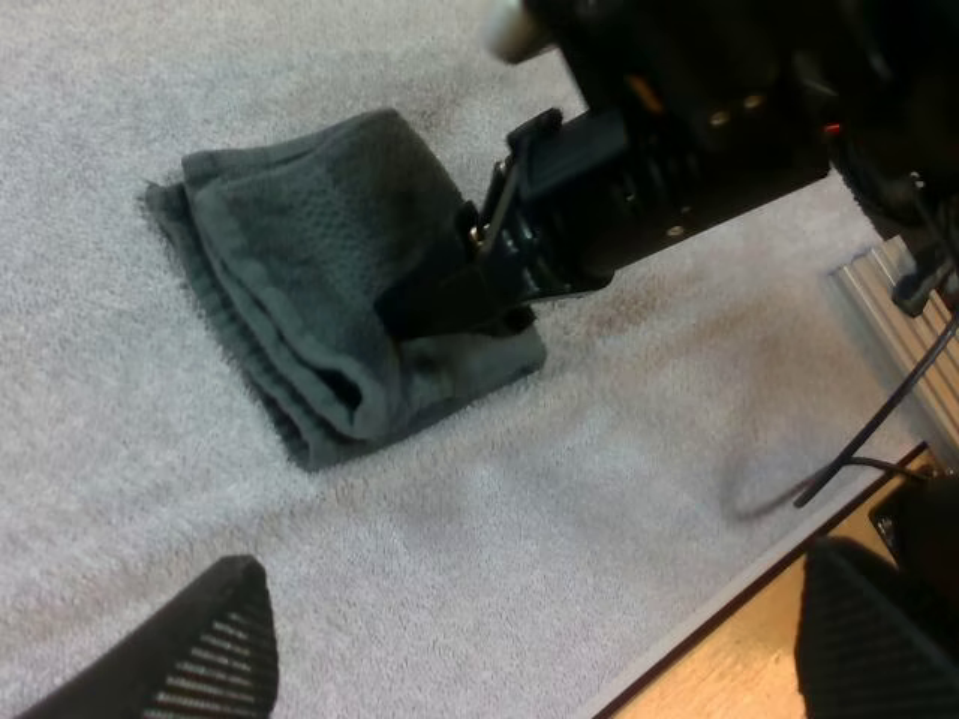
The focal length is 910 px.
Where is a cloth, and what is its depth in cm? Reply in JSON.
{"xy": [291, 232], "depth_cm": 42.9}
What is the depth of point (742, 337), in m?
0.55
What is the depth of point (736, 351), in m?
0.54
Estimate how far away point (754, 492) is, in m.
0.51
